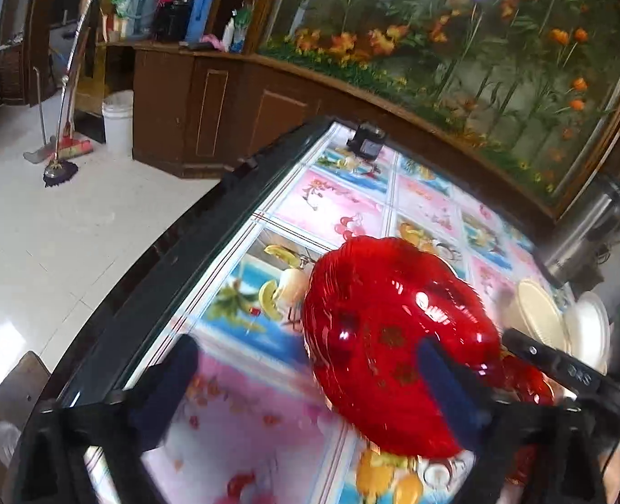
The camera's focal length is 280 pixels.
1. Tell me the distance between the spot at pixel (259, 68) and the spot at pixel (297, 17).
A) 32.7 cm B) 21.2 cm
A) 32.7 cm
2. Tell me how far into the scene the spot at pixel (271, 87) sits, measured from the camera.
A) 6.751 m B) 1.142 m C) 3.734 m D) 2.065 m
B) 1.142 m
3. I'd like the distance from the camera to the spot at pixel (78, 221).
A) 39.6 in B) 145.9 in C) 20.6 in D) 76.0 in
A) 39.6 in
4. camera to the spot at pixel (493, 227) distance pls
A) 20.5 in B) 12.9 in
A) 20.5 in
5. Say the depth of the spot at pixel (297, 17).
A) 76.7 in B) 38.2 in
B) 38.2 in
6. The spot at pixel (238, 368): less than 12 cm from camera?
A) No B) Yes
A) No
